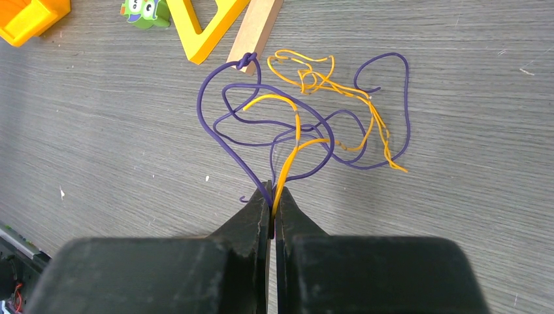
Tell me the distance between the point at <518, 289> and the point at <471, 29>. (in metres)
0.171
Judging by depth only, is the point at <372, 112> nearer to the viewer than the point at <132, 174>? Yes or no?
Yes.
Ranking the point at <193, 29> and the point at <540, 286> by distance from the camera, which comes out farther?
point at <193, 29>
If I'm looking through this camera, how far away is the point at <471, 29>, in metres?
0.191
